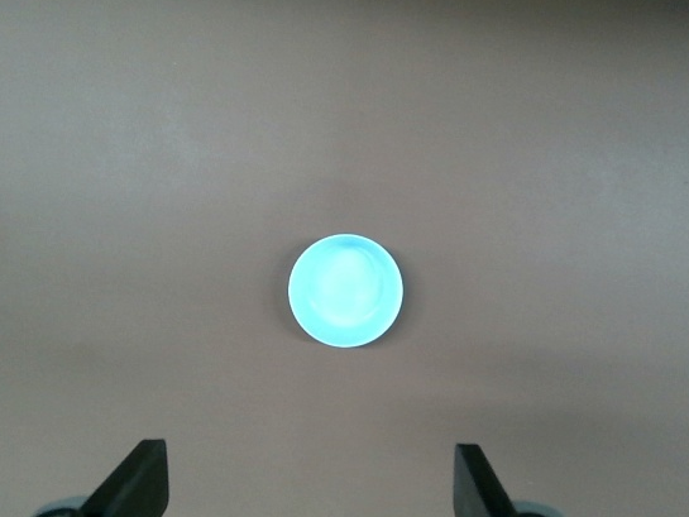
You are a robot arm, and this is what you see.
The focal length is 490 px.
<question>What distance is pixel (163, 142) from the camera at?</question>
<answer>Roughly 55.2cm.</answer>
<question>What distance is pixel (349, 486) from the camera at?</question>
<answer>Roughly 56.8cm.</answer>
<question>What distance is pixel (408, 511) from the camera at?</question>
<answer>Roughly 56.8cm.</answer>
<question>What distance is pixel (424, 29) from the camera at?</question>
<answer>Roughly 53.6cm.</answer>
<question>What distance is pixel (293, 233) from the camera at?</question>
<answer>Roughly 55.4cm.</answer>
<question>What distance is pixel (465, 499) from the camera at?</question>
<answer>Roughly 13.0cm.</answer>
